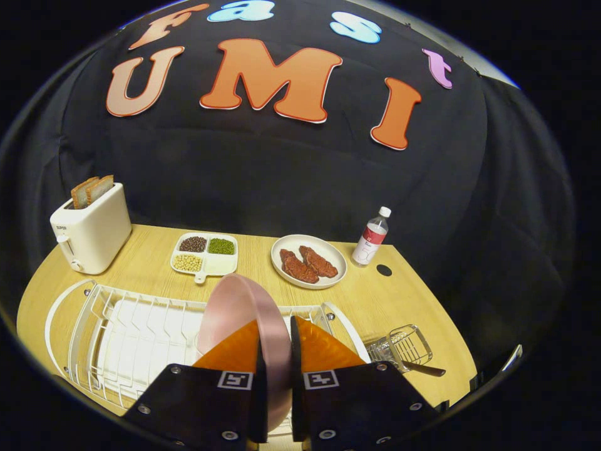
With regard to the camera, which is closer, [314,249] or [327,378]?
[327,378]

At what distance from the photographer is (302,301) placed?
37.9cm

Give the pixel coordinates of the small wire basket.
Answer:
[403, 344]

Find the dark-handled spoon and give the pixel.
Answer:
[424,369]

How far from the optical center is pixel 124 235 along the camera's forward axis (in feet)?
1.216

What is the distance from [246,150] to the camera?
20.19 inches

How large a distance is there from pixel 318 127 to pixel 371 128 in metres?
0.164

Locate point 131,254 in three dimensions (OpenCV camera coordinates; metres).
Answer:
(-0.390, 0.075, 0.355)

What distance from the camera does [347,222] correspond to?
0.693 m

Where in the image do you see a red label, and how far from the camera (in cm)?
[371, 237], 49.3 cm

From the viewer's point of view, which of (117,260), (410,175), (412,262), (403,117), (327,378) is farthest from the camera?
(412,262)

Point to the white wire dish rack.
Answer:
(121, 338)

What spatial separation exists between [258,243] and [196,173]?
0.294 meters

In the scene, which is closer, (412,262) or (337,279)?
(337,279)

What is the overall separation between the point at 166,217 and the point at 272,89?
1.822ft

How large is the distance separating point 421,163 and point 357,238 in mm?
402

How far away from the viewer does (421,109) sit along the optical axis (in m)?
0.493

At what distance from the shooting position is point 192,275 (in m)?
0.364

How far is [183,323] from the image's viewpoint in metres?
0.250

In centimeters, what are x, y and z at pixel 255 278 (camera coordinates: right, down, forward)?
(-9.4, 12.8, 41.1)

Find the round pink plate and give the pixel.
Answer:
[240,313]

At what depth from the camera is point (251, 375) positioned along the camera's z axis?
0.059 m

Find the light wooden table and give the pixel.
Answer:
[409,294]
